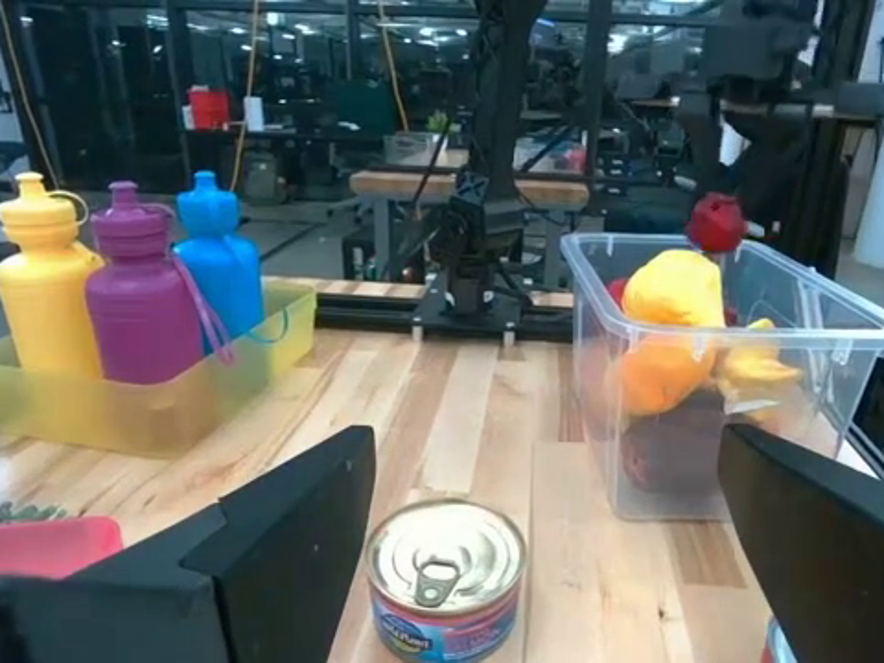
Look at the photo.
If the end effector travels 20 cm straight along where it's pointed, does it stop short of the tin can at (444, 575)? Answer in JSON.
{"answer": false}
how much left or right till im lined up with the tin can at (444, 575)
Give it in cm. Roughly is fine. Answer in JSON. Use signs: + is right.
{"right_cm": -4}
